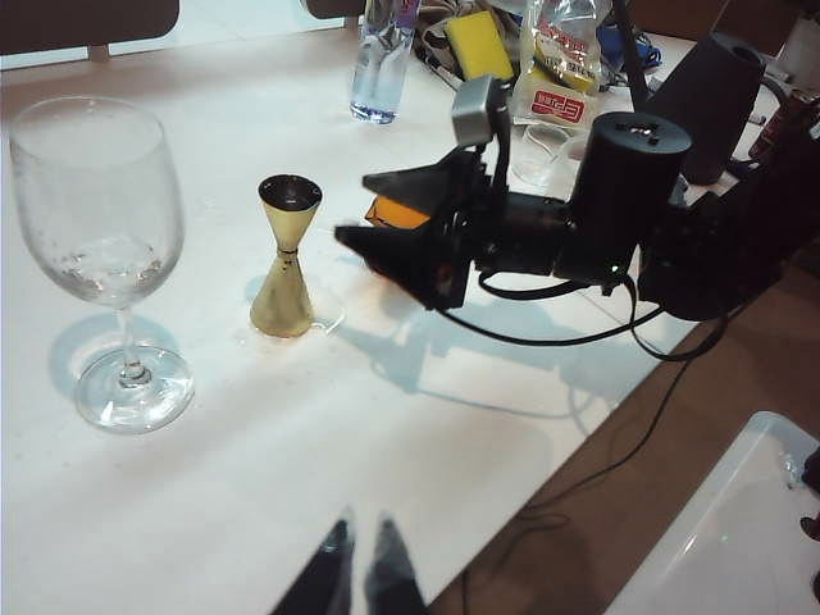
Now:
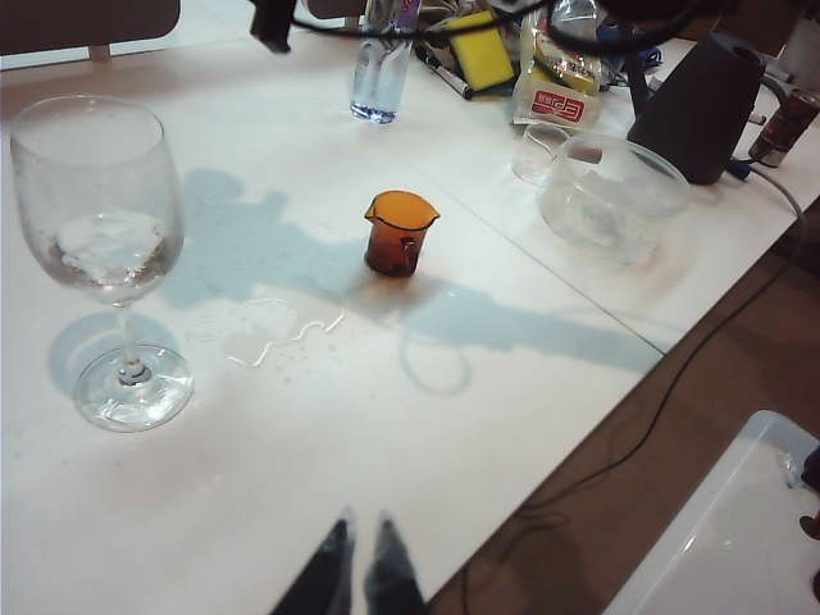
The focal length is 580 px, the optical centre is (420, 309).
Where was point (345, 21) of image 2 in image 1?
[344, 20]
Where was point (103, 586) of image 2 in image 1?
[103, 589]
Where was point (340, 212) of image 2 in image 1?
[340, 212]
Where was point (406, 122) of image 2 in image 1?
[406, 122]
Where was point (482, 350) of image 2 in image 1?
[483, 351]
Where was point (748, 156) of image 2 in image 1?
[748, 157]
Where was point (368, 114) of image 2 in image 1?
[368, 115]
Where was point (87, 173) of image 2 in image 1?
[88, 175]
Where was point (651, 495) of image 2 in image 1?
[651, 495]
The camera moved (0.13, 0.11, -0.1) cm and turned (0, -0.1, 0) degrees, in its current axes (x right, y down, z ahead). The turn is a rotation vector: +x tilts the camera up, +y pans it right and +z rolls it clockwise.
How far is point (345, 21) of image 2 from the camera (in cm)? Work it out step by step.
In image 1: (344, 20)
Lens distortion: small
Without the rotation = (344, 20) rotated by (0, 0.1, 0) degrees = (345, 20)
Parallax in y = 20 - 21 = -1 px, too small to triangulate
Estimated depth ≈ 93.7 cm
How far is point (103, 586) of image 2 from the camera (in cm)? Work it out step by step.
In image 1: (103, 589)
Lens distortion: small
Without the rotation = (103, 589) rotated by (0, 0.1, 0) degrees = (104, 589)
Parallax in y = 589 - 586 = 3 px, too small to triangulate
Estimated depth ≈ 31.9 cm
